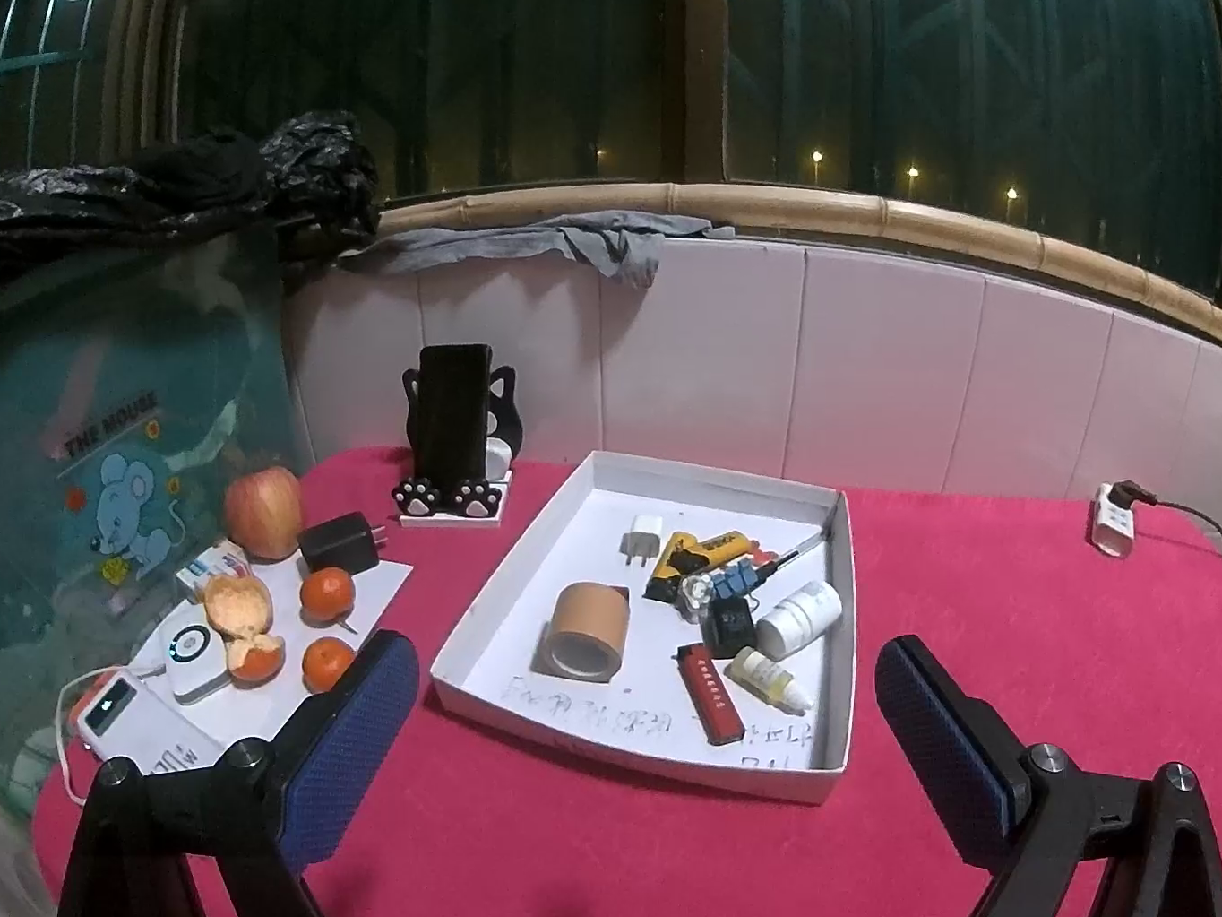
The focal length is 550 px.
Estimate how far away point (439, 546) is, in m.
0.48
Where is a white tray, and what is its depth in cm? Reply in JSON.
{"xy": [641, 722], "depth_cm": 33.2}
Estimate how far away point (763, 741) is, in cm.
31.8
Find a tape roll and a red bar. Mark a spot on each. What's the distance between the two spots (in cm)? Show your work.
Tape roll: at (586, 637), depth ≈ 33.7 cm
Red bar: at (720, 718), depth ≈ 32.2 cm
Difference across the image ≈ 9.8 cm
Depth difference = 33.7 - 32.2 = 1.5 cm
Distance = sqrt(difference across the image^2 + depth difference^2) = sqrt(9.8^2 + 1.5^2) = 9.9 cm
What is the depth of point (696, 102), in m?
0.50
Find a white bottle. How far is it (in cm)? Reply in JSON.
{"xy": [760, 673], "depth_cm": 34.5}
